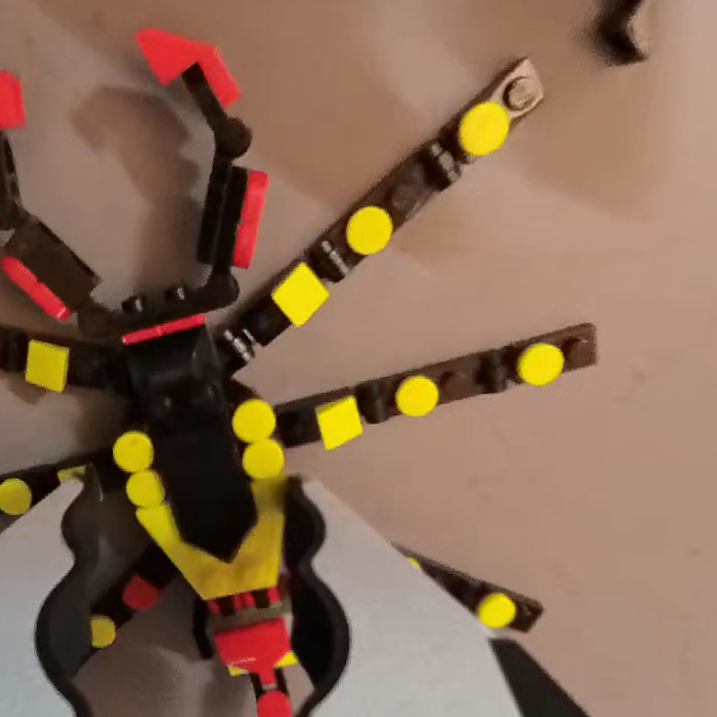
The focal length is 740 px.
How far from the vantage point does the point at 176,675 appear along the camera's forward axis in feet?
0.57

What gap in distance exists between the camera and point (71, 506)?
110 millimetres

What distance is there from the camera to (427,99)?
154mm

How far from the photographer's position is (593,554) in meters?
0.18

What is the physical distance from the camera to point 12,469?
154mm

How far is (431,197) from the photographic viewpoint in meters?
0.15

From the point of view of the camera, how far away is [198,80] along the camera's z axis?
12.8 centimetres
